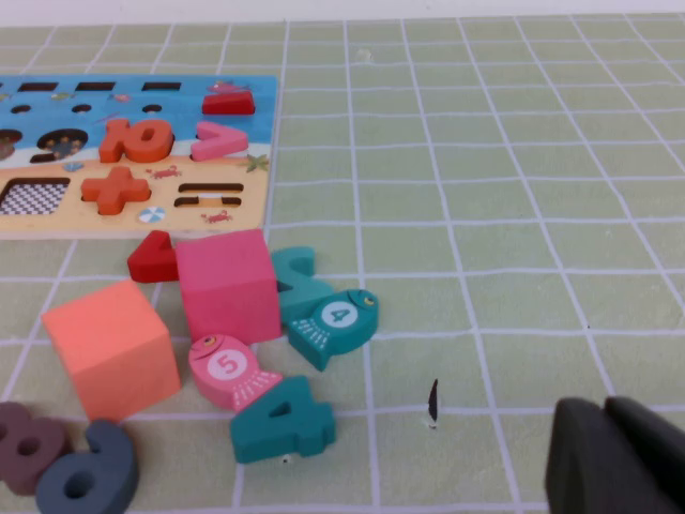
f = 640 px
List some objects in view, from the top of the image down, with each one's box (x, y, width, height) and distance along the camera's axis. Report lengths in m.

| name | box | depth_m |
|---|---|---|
| wooden puzzle board | [0, 14, 685, 500] | 0.377 |
| wooden puzzle board | [0, 74, 277, 165] | 0.417 |
| red number piece | [98, 119, 76, 44] | 0.402 |
| orange plus sign | [81, 166, 70, 49] | 0.348 |
| pink cube | [176, 229, 105, 115] | 0.257 |
| orange cube | [42, 281, 139, 141] | 0.232 |
| teal toy fish | [288, 289, 91, 83] | 0.278 |
| pink toy fish | [188, 334, 95, 78] | 0.255 |
| red number piece | [0, 403, 72, 93] | 0.232 |
| dark blue number six | [36, 420, 102, 94] | 0.220 |

